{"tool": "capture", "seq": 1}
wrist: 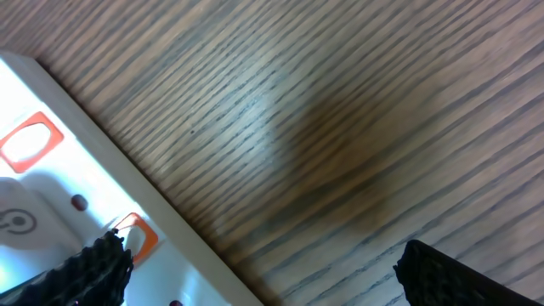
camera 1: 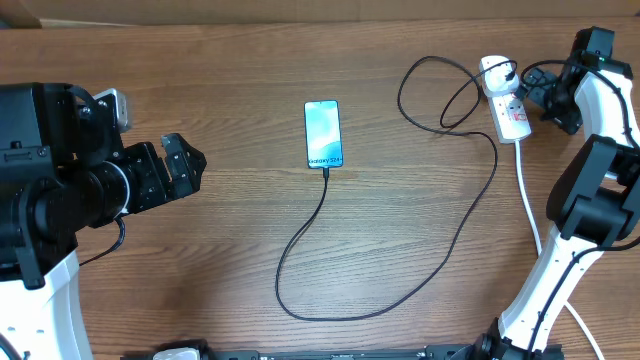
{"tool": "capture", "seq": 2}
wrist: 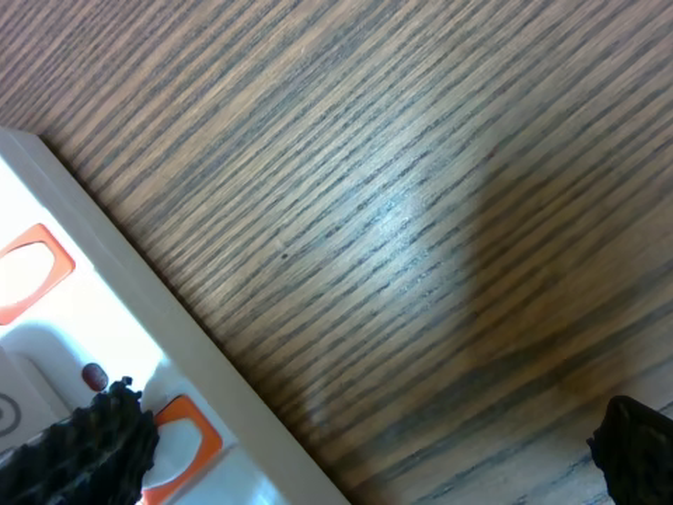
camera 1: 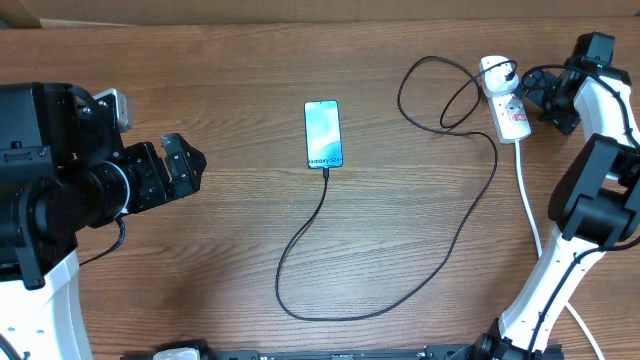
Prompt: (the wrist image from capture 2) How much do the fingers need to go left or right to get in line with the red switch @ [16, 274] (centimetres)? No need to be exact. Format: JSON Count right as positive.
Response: {"right_cm": -9}

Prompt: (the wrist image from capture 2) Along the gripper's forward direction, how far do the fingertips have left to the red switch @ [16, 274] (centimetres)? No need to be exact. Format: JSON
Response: {"estimate_cm": 2}

